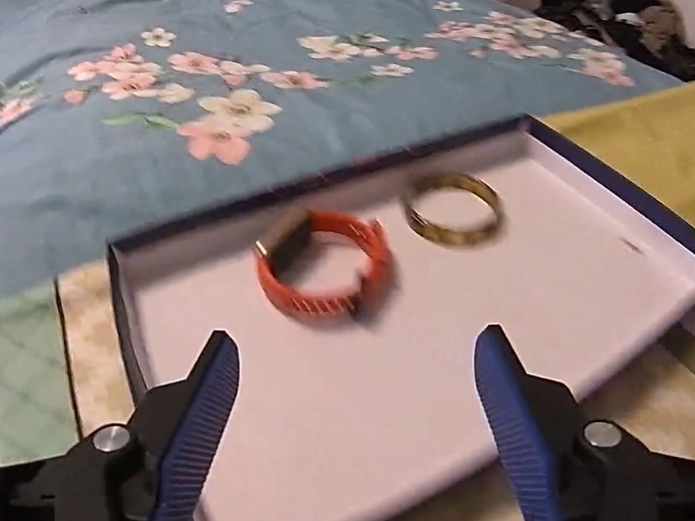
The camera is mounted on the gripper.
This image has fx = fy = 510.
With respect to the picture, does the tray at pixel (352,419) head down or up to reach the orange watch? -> up
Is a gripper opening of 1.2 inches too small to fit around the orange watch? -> yes
